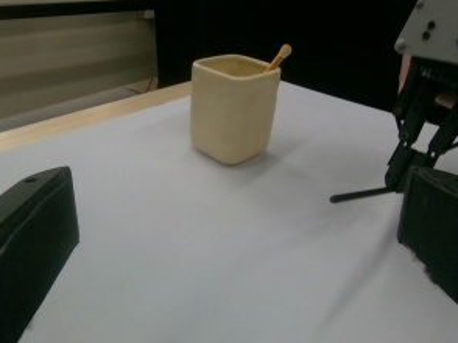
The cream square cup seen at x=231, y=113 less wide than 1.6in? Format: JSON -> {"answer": false}
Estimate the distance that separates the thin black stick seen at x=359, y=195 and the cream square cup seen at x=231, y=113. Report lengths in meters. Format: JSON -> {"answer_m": 0.165}
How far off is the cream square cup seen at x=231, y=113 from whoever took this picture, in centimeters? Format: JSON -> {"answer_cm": 36.9}
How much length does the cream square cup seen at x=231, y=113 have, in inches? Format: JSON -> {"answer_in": 5.4}
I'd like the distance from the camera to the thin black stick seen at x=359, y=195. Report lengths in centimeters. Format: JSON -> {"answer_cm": 36.6}
